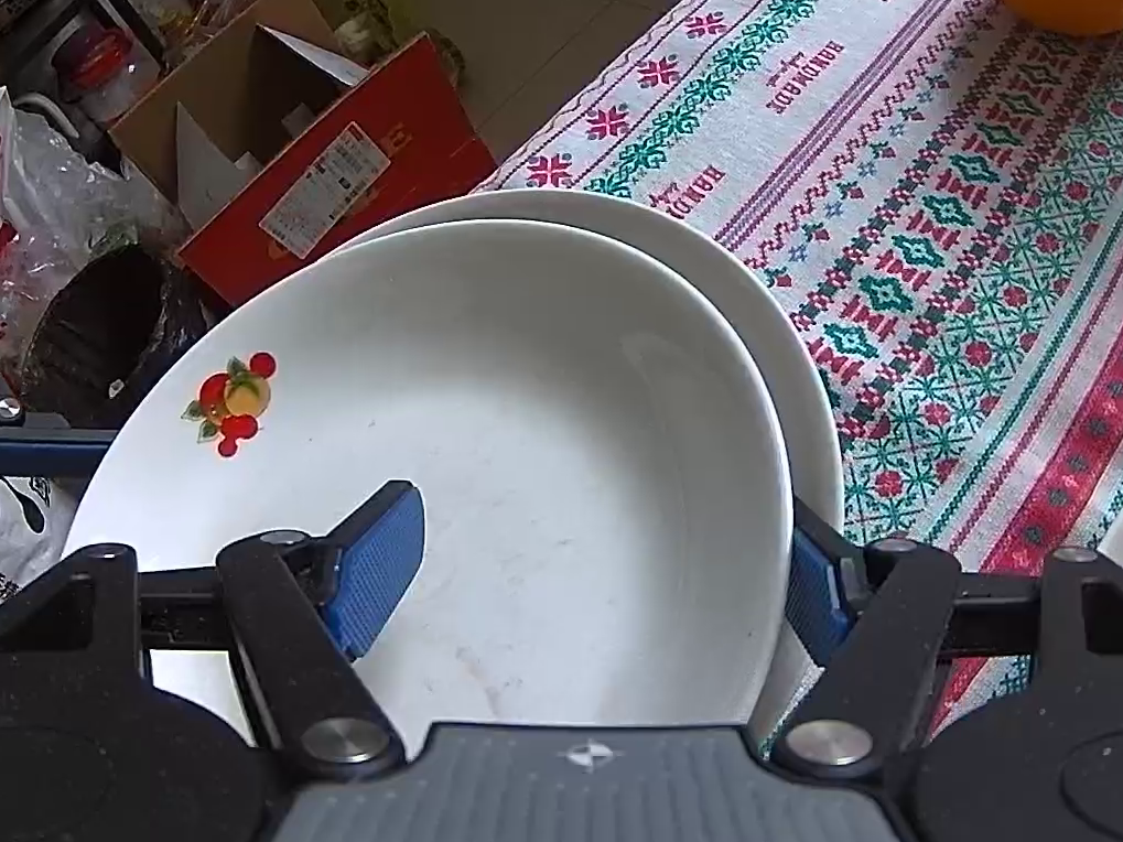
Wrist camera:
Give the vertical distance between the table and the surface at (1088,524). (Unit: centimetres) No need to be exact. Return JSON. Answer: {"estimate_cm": 0}
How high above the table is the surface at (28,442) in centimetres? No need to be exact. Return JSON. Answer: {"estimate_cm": 6}
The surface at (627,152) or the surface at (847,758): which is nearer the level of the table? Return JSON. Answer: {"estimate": "surface at (627,152)"}
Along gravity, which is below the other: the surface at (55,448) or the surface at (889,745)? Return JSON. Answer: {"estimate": "surface at (55,448)"}
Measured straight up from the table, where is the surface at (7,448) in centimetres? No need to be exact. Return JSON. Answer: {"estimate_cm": 7}
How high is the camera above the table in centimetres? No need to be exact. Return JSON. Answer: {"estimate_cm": 19}
